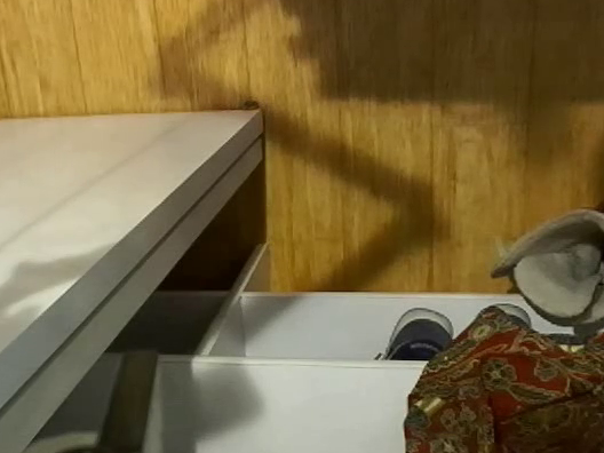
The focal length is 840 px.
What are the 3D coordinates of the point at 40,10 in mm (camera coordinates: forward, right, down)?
(1375, -431, -353)

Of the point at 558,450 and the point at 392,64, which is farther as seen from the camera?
the point at 392,64

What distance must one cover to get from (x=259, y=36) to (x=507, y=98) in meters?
0.39

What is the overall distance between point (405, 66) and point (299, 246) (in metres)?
0.33

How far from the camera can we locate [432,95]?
1310mm

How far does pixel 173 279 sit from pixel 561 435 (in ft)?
2.15

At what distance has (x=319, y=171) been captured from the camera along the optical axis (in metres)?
1.38

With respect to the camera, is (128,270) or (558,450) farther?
(558,450)

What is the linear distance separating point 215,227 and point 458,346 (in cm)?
51.0

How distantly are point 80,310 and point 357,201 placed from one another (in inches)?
30.11

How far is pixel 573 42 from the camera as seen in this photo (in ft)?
4.12

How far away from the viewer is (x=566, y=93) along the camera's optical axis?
1.27 meters

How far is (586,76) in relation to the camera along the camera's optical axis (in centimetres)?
126.4

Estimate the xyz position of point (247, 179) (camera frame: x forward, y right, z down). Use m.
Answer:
(1.375, -0.091, -0.076)

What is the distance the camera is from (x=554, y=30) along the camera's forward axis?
1253mm

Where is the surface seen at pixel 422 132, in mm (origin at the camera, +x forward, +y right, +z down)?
(1328, 182, -143)

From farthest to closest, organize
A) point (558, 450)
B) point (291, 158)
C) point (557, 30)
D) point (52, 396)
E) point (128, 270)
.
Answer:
point (291, 158)
point (557, 30)
point (558, 450)
point (128, 270)
point (52, 396)

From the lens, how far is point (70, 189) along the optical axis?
0.95 meters

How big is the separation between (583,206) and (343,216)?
36.3cm

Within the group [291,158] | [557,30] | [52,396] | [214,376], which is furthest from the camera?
[291,158]

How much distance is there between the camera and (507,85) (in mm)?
1287

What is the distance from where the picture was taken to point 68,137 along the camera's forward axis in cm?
124.1

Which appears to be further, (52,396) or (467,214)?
(467,214)
